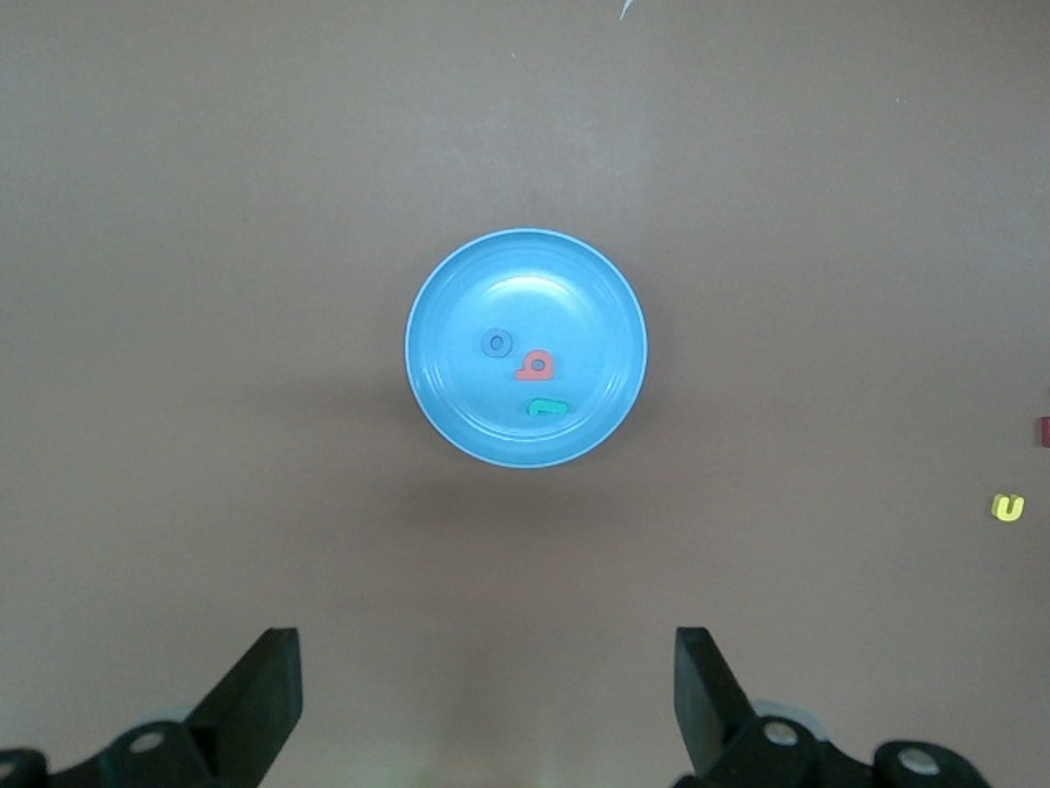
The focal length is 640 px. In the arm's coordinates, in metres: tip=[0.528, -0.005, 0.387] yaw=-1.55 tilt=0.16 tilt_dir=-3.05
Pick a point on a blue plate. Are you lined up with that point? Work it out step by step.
Blue plate: at (527, 348)
Where the gripper would land: (511, 360)
Offset right in the picture ~ 0.014 m
Offset up in the picture ~ 0.010 m
Picture right, in the arm's axes = (cos(yaw), sin(yaw)) = (cos(-1.55), sin(-1.55)) = (0.021, -1.000)
Picture up, in the arm's axes = (-sin(yaw), cos(yaw)) = (1.000, 0.021)
Move = offset right * picture right + offset up * picture up = 0.014 * (0.021, -1.000) + 0.010 * (1.000, 0.021) = (0.010, -0.014) m
New position = tip + move = (0.528, -0.005) + (0.010, -0.014) = (0.538, -0.019) m
Length of the move = sqrt(0.010**2 + (-0.014)**2) = 0.017 m
Lined up (within 0.02 m)? 0.017 < 0.02, so yes
